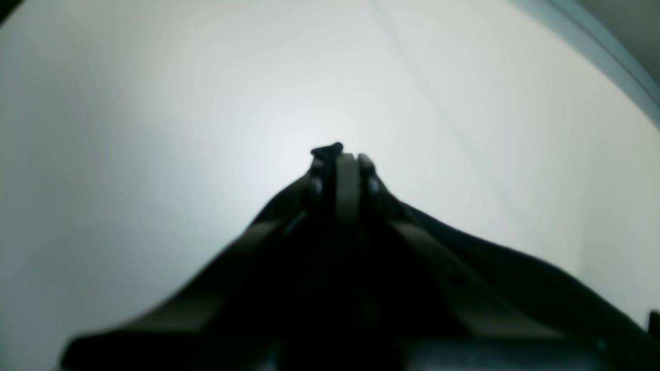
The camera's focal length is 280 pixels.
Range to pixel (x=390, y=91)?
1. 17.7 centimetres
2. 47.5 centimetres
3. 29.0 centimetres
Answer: 3
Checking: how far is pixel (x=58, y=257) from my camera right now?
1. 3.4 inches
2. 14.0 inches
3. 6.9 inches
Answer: 3
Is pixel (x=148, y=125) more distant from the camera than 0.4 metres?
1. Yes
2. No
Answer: 2
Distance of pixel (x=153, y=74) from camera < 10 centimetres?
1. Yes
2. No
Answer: 2
